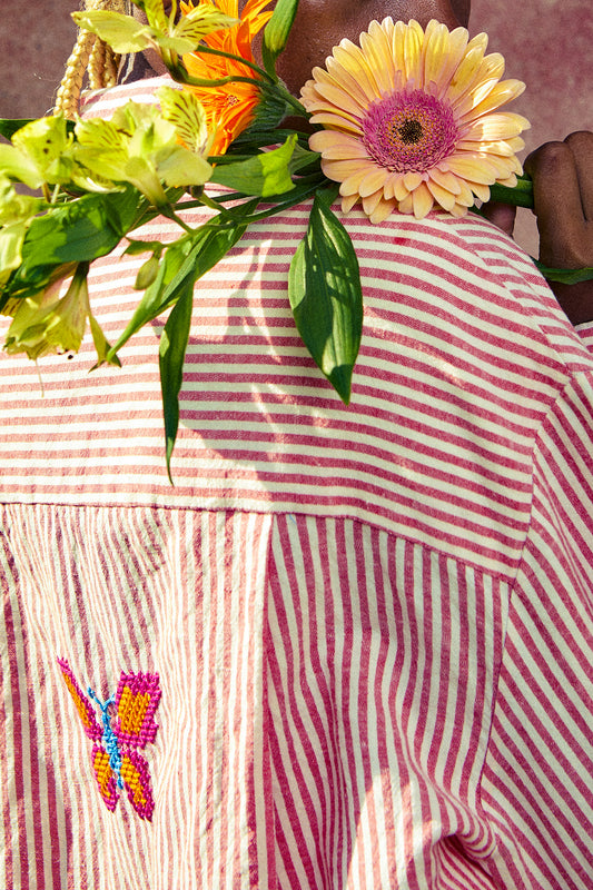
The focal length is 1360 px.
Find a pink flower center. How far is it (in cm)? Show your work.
Position in the image: (408, 131)
Opposite edges: (363, 132), (456, 129)
Apparent size = √((456 - 363)² + (132 - 129)²) = 93 px
True size ≈ 4.5 cm
Distance = focal length · true size / apparent size = 1360 · 4.5 / 93 = 65.8 cm
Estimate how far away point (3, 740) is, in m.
0.764
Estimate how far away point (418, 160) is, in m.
0.649
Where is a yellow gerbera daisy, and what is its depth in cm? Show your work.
Position in the image: (415, 120)
Opposite edges: (302, 98), (522, 140)
Apparent size = √((522 - 302)² + (140 - 98)²) = 224 px
True size ≈ 10.7 cm
Distance = focal length · true size / apparent size = 1360 · 10.7 / 224 = 65.0 cm
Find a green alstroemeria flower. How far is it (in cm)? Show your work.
Position in the image: (139, 151)
Opposite edges: (76, 129), (209, 177)
Apparent size = √((209 - 76)² + (177 - 129)²) = 141 px
True size ≈ 5.5 cm
Distance = focal length · true size / apparent size = 1360 · 5.5 / 141 = 53.0 cm
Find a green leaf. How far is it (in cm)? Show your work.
Position in the image: (328, 295)
Opposite edges: (317, 193), (346, 402)
Apparent size = √((346 - 317)² + (402 - 193)²) = 211 px
True size ≈ 9.7 cm
Distance = focal length · true size / apparent size = 1360 · 9.7 / 211 = 62.5 cm
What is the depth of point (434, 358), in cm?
64.3
